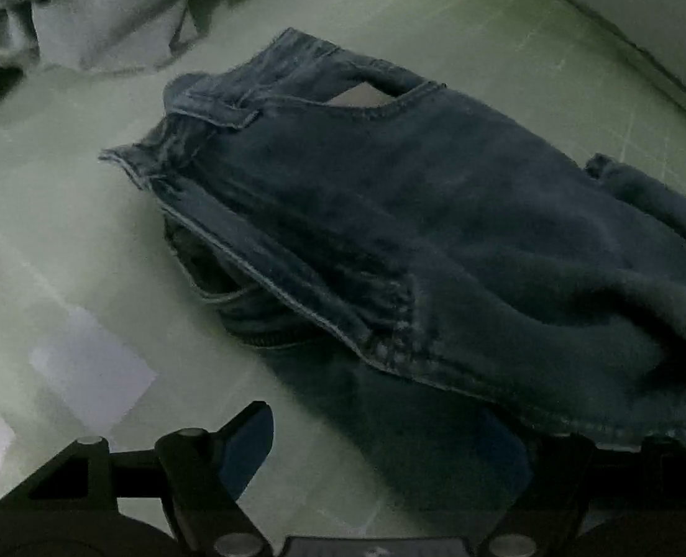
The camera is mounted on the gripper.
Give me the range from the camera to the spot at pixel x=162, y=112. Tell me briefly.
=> That's 25.8 cm.
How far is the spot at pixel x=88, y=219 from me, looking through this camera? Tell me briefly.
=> I'd estimate 21.8 cm.
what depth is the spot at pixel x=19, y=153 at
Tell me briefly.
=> Roughly 23.5 cm.
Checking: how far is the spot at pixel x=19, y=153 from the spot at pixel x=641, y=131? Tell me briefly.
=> Just about 46.2 cm.
